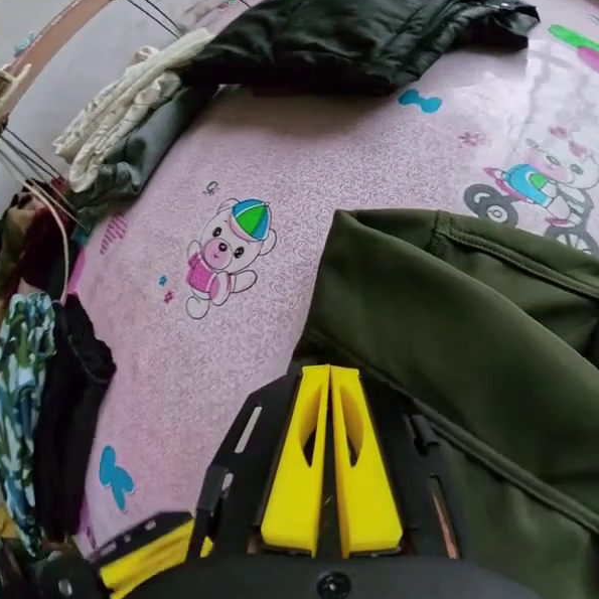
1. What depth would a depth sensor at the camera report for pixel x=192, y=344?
0.253m
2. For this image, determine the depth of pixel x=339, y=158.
0.246m
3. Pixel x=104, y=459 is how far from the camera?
0.277m
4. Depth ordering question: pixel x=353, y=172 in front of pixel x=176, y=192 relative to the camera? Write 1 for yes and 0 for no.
1
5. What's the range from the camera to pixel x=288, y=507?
0.055m
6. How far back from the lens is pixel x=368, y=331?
0.150m
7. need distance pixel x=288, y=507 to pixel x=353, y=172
0.246m
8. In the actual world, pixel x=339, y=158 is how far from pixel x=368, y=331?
0.176m
